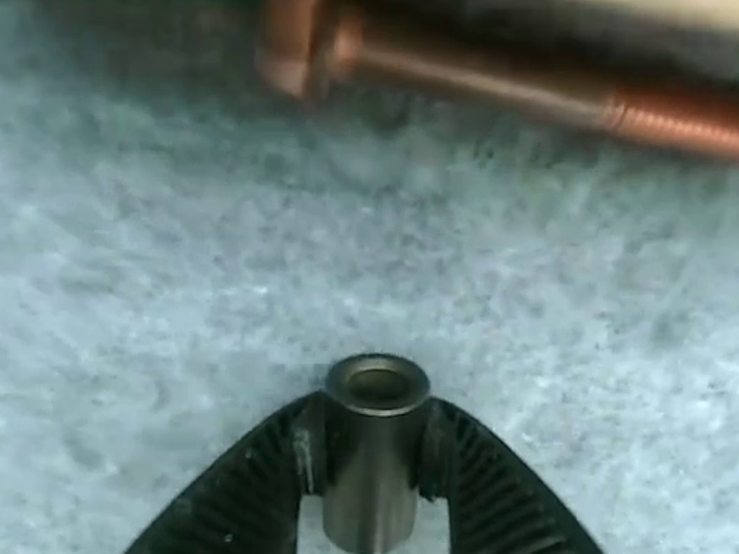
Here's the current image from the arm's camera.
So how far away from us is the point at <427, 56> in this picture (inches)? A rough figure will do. 3 in
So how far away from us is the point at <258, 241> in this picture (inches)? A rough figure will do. 4 in
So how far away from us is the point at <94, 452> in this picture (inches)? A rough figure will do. 5 in
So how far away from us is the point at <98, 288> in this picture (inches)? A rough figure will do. 4 in
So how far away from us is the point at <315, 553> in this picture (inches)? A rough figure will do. 5 in
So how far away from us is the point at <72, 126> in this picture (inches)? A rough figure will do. 4 in
